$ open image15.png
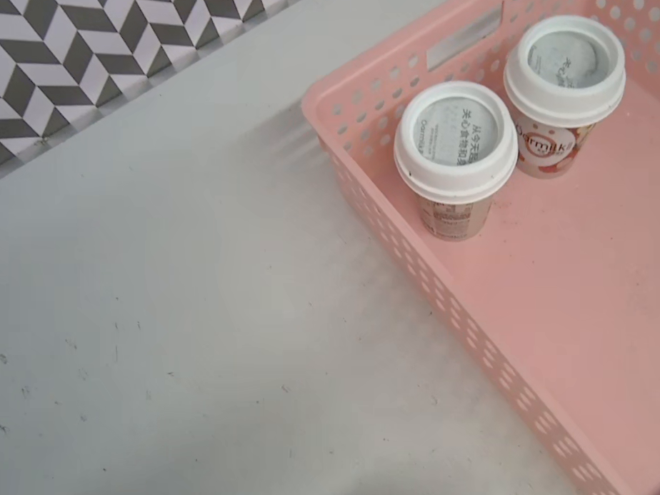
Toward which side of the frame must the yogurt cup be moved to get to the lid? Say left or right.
left
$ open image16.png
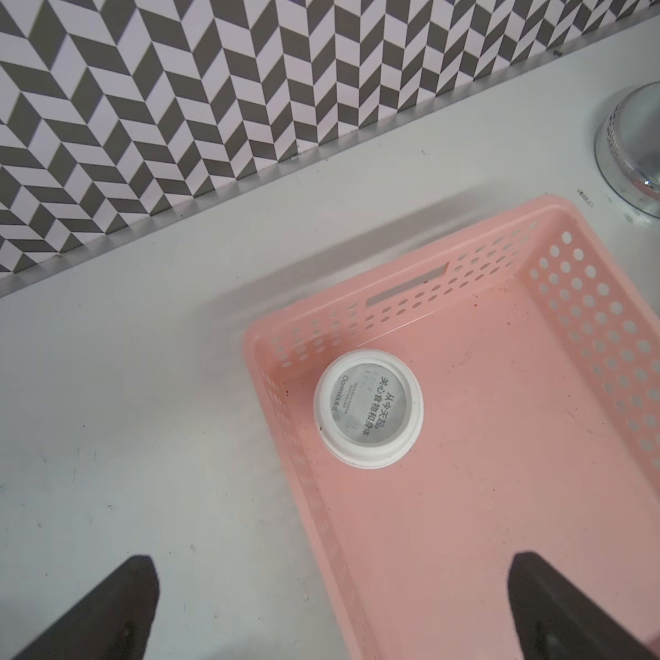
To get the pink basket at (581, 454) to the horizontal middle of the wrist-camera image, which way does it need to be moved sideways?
left
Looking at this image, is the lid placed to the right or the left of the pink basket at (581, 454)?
left
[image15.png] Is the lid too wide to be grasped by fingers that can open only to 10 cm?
no
